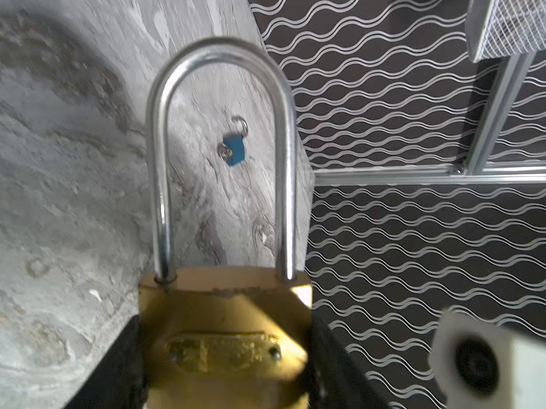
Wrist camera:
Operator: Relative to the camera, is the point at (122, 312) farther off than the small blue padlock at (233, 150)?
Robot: nope
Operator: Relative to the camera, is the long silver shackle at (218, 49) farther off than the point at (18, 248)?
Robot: nope
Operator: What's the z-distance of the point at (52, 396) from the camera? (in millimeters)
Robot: 164 millimeters
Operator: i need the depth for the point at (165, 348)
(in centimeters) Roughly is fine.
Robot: 7 centimeters
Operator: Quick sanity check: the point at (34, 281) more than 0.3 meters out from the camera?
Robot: nope
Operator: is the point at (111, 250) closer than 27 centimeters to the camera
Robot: yep
